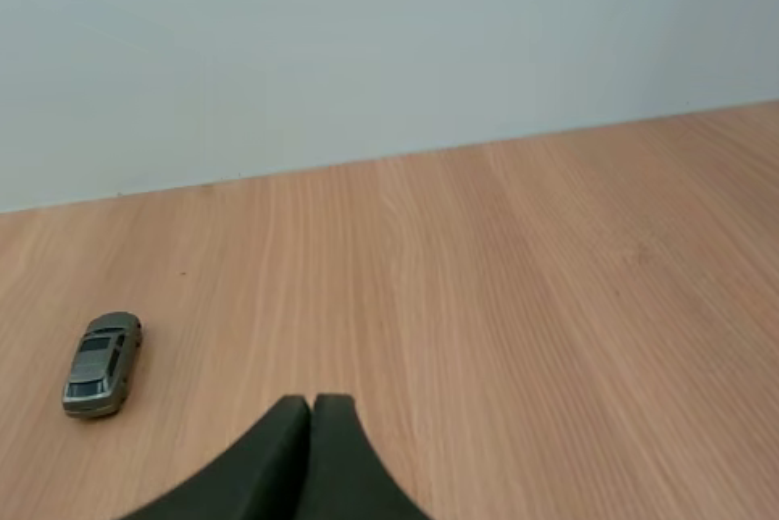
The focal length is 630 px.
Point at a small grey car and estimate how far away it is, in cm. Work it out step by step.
Pixel: (95, 390)
Endpoints: (75, 358), (131, 372)
Apparent size = √((131 − 75)² + (372 − 358)²) = 58 px
True size ≈ 2.7 cm
Distance = focal length × true size ÷ apparent size = 630 × 2.7 ÷ 58 = 29.3 cm
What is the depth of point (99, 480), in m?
0.27
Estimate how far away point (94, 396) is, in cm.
28.8
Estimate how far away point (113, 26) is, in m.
0.42
